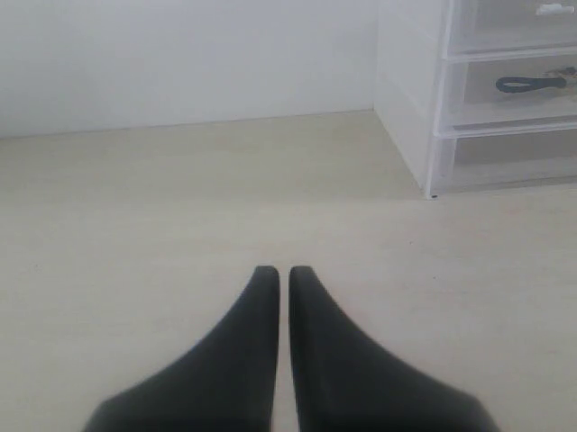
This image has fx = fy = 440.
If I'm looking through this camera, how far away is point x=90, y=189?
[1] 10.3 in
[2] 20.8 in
[2] 20.8 in
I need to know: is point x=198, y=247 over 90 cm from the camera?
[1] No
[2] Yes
[1] No
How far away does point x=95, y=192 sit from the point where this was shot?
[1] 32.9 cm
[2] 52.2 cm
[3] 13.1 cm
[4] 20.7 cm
[2] 52.2 cm
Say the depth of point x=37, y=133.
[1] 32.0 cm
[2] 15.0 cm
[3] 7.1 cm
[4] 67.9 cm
[4] 67.9 cm
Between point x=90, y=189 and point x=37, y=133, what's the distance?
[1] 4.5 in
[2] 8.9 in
[2] 8.9 in
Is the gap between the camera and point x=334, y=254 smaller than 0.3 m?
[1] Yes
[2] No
[2] No
